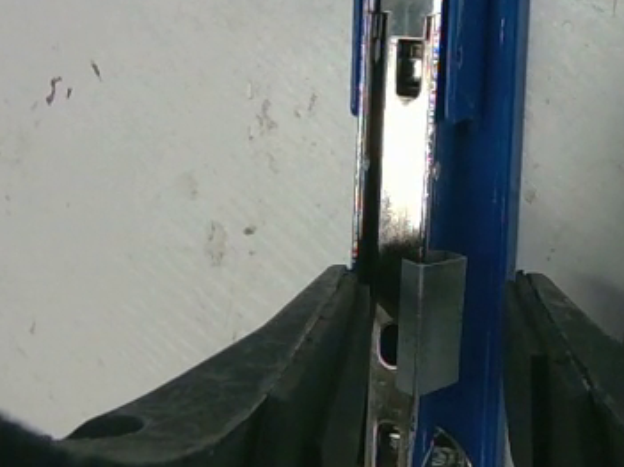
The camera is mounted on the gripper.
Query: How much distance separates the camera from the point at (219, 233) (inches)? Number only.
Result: 8.1
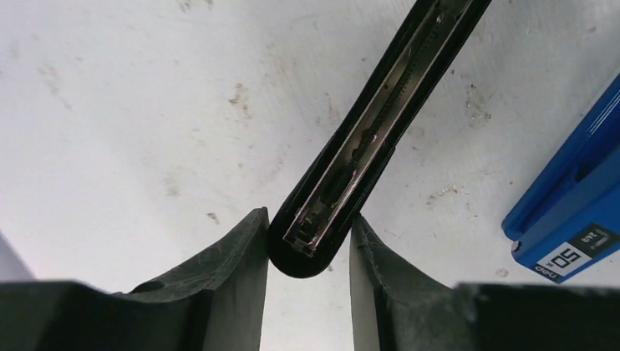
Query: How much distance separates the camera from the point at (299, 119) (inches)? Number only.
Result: 8.5
